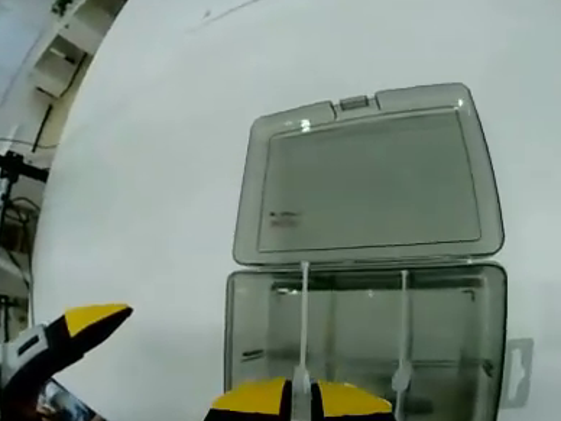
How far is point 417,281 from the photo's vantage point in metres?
0.174

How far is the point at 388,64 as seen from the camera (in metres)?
0.231

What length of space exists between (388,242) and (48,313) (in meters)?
0.581

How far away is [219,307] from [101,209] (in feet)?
0.857

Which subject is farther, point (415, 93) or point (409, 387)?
point (415, 93)

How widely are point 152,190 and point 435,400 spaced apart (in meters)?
0.335

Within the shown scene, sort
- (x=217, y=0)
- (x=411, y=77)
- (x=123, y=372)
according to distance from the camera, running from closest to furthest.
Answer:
(x=411, y=77) → (x=123, y=372) → (x=217, y=0)

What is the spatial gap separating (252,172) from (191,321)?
0.141 meters

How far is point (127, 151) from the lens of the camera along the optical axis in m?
0.386

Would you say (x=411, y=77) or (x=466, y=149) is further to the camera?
(x=411, y=77)

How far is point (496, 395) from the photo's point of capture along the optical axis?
3.80 inches

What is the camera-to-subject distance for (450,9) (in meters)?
0.218

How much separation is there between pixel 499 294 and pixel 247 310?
0.152 meters

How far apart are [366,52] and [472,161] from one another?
15.0cm

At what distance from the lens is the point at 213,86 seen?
33.1 cm

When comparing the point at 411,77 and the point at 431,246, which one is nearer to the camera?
the point at 431,246

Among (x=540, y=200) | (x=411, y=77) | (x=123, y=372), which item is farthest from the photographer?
(x=123, y=372)

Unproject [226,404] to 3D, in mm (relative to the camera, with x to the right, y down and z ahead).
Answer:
(-17, 58, 78)

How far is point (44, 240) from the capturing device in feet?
1.641

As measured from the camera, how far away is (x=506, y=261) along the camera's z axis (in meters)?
0.151

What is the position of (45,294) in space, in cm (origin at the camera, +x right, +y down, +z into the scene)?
(-45.7, 14.4, 44.4)

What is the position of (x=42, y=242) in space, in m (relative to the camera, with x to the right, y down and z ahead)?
(-0.507, 0.050, 0.502)

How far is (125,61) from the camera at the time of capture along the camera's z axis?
524mm
